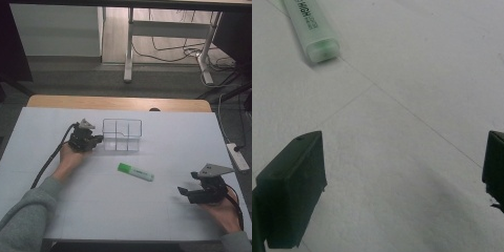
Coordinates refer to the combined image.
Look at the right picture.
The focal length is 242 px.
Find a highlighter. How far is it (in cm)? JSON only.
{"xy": [314, 30], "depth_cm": 17.2}
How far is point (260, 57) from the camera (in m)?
0.179
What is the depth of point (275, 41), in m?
0.187
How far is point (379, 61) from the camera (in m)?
0.178
